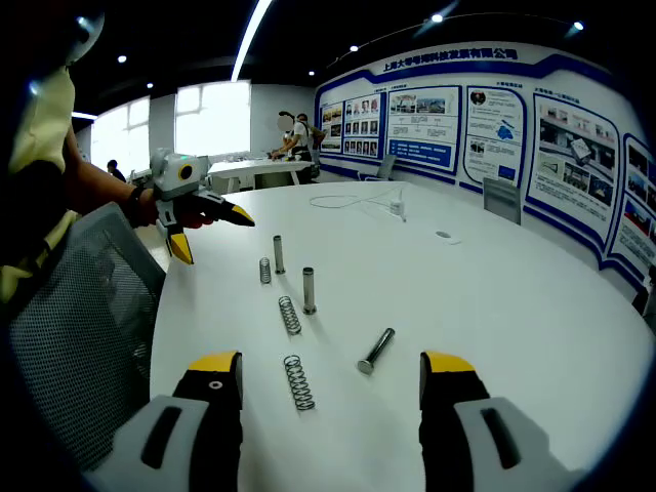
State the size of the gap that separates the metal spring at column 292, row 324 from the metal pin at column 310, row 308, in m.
Around 0.011 metres.

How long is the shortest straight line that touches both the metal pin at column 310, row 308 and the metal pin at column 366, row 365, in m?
Around 0.081 metres.

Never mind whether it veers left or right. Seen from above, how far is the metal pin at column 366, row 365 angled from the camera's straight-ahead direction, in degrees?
Around 40 degrees.

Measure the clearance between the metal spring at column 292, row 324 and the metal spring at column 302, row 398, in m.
Around 0.030 metres.

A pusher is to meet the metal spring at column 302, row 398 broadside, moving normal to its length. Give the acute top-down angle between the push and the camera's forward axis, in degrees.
Around 71 degrees.

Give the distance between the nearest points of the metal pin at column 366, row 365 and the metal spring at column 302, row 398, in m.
Around 0.047 metres.

